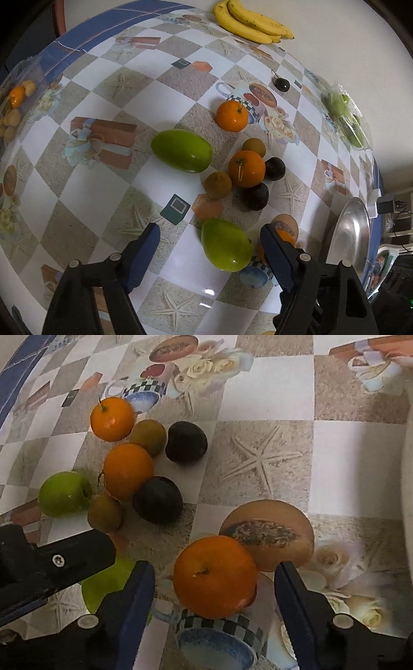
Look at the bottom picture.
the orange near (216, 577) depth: 11.9 centimetres
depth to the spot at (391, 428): 14.1 centimetres
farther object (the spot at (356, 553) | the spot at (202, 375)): The spot at (202, 375)
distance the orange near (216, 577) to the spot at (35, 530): 19.5 centimetres
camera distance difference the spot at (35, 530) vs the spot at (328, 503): 8.5 centimetres
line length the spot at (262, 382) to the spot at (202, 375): 5.2 centimetres
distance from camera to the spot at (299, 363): 18.3 centimetres
